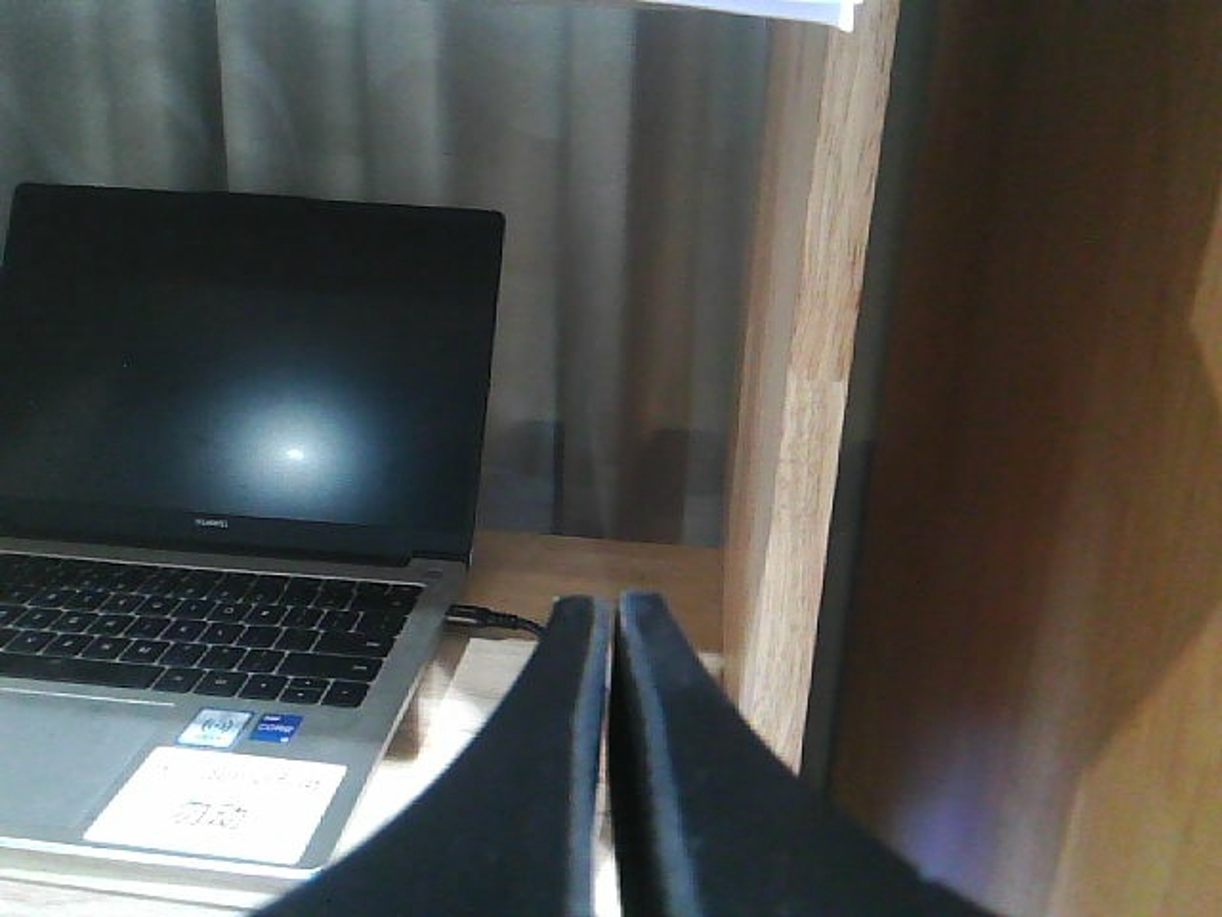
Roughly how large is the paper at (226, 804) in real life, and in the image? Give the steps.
True span ≈ 7.9 cm
Endpoints: (118, 792), (321, 816)
Apparent span = sqrt((321 - 118)^2 + (816 - 792)^2) = 204 px
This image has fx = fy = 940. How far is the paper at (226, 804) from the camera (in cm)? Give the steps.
Distance from the camera = focal length * true span / apparent span = 940 * 7.9 / 204 = 36.4 cm
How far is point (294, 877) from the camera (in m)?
0.325
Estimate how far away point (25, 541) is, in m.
0.551
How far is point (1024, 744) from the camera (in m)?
0.462
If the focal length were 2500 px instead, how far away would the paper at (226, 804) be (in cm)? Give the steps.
Distance from the camera = focal length * true span / apparent span = 2500 * 7.9 / 204 = 96.8 cm
